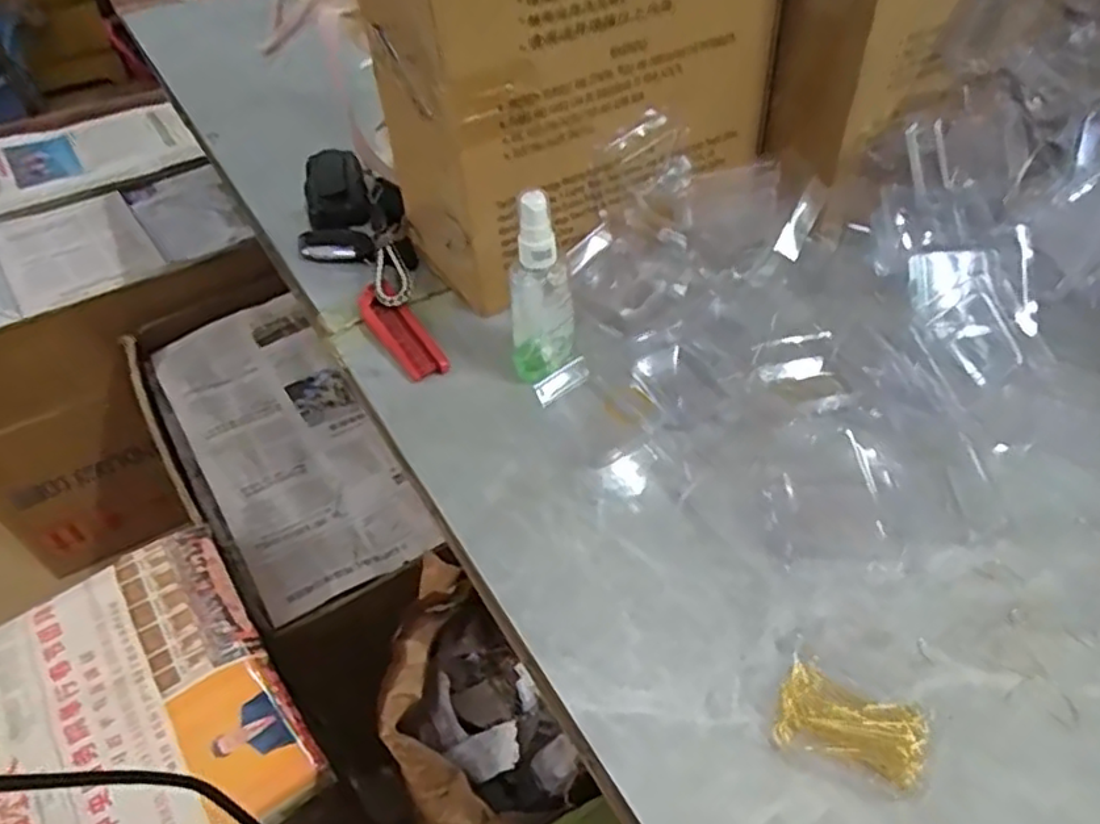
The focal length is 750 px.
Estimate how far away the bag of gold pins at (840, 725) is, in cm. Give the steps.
Opposite edges: (778, 698), (926, 752)
Physical span ~ 7.7 cm
Apparent span = sqrt((926 - 778)**2 + (752 - 698)**2) = 158 px
Distance = focal length * physical span / apparent span = 750 * 7.7 / 158 = 36.6 cm
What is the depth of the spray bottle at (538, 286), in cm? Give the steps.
Opposite edges: (535, 188), (546, 378)
Physical span ~ 12.5 cm
Apparent span = sqrt((546 - 535)**2 + (378 - 188)**2) = 190 px
Distance = focal length * physical span / apparent span = 750 * 12.5 / 190 = 49.3 cm
